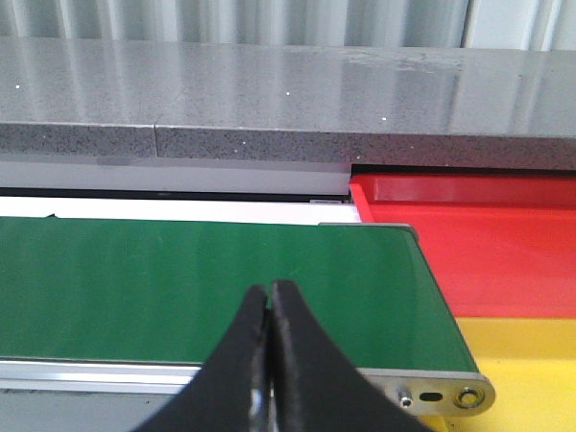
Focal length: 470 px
Question: The yellow tray @ [525, 355] would fall on which page of a book spread, left or right, if the image is printed mirrored?
Answer: Left.

Question: If the yellow tray @ [525, 355] were dragged vertically to the bottom of the photo, would the bottom-right quarter contain it?
Answer: Yes.

